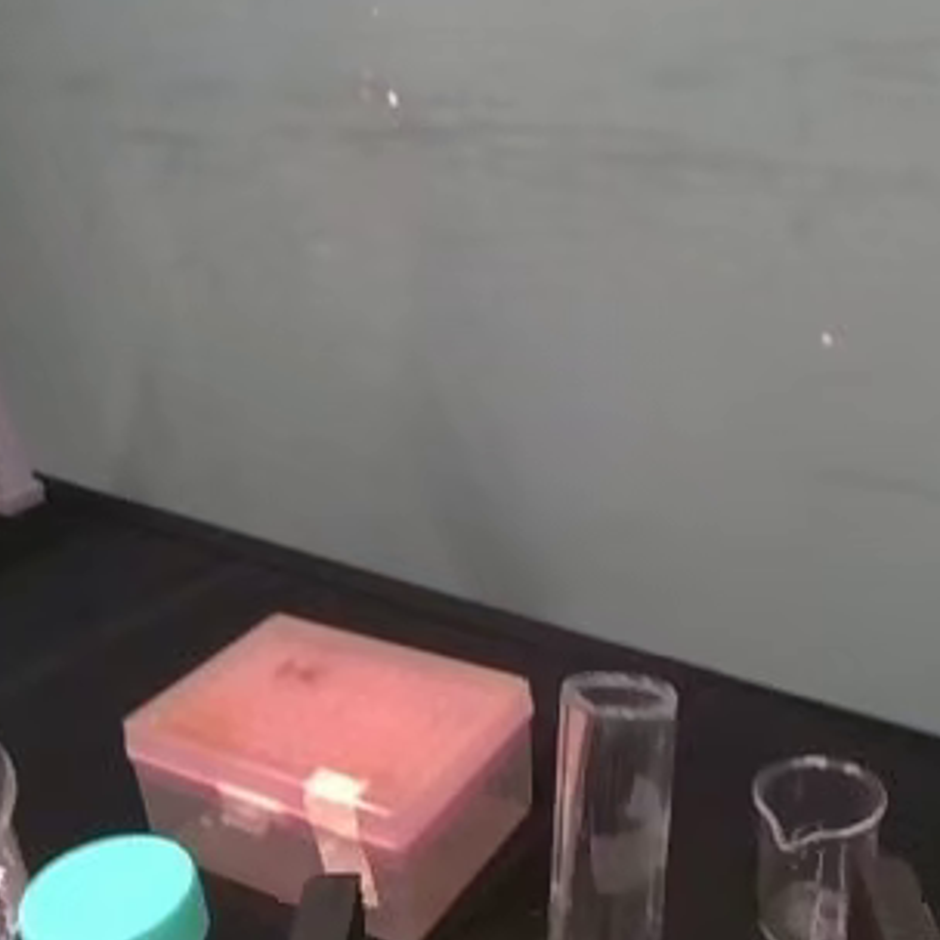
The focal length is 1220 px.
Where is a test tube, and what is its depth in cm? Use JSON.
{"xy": [619, 718], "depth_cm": 18.2}
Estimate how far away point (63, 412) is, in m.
1.237
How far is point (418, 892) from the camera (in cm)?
38.0
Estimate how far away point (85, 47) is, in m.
1.014
